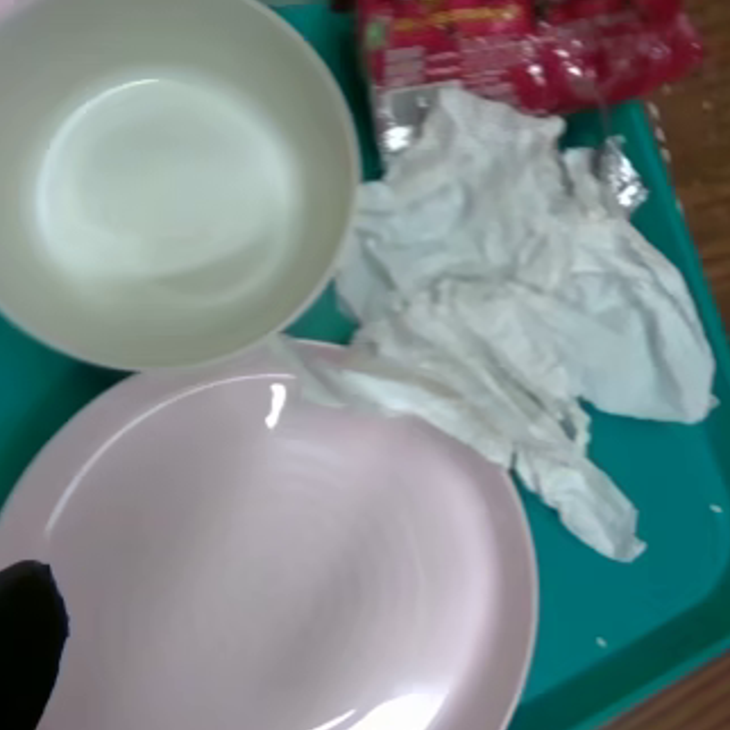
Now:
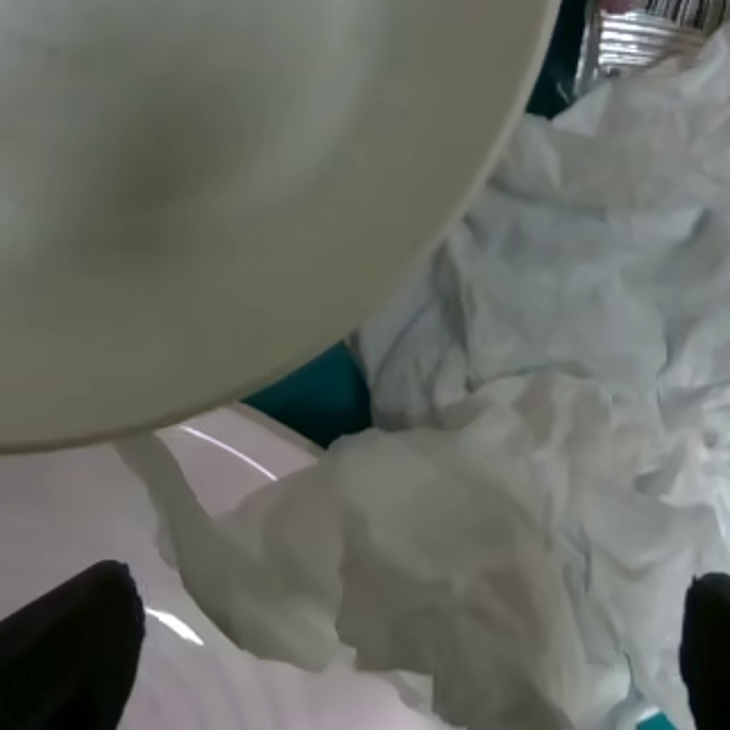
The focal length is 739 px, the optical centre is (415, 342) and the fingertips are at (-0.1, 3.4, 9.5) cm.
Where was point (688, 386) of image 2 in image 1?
[501, 263]
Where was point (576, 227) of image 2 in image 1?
[415, 217]
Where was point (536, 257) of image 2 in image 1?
[405, 235]
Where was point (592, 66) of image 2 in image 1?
[388, 155]
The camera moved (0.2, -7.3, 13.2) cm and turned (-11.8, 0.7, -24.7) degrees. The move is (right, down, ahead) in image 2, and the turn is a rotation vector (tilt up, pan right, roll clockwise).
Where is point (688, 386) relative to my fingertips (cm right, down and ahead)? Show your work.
Match in image 1: (501, 263)
Lens distortion: small
Without the rotation = (501, 263) rotated by (11.8, -0.7, 24.7) degrees = (554, 152)
Shift in y = 152 − 386 = -234 px
Pixels from centre = 152 − 342 = -190 px
Depth = (focal length × move down − pixels from centre × move ahead) ÷ shift = (739 × (-7.3) − (-190) × 13.2) ÷ (-234) = (-5394.7 − (-2508)) ÷ (-234) = -2886.7 ÷ (-234) = 12.3 cm
Right of the camera = (x − centre x) × depth ÷ focal length = (688 − 415) × 12.3 ÷ 739 = 4.5 cm
Down from the camera = (y − centre y) × depth ÷ focal length = (386 − 342) × 12.3 ÷ 739 = 0.7 cm
From the fingertips = (right, down, depth) − fingertips = (4.5, 0.7, 12.3) − (-0.1, 3.4, 9.5) = (4.6, -2.7, 2.8) cm
Between the fingers? no
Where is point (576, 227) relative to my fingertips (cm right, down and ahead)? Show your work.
Match in image 1: (415, 217)
Lens distortion: small
Without the rotation = (415, 217) rotated by (11.8, -0.7, 24.7) degrees = (495, 68)
Shift in y = 68 − 227 = -159 px
Pixels from centre = 68 − 342 = -274 px
Depth = (focal length × move down − pixels from centre × move ahead) ÷ shift = (739 × (-7.3) − (-274) × 13.2) ÷ (-159) = (-5394.7 − (-3616.8)) ÷ (-159) = -1777.9 ÷ (-159) = 11.2 cm
Right of the camera = (x − centre x) × depth ÷ focal length = (576 − 415) × 11.2 ÷ 739 = 2.4 cm
Down from the camera = (y − centre y) × depth ÷ focal length = (227 − 342) × 11.2 ÷ 739 = -1.7 cm
From the fingertips = (right, down, depth) − fingertips = (2.4, -1.7, 11.2) − (-0.1, 3.4, 9.5) = (2.5, -5.1, 1.7) cm
Between the fingers? no
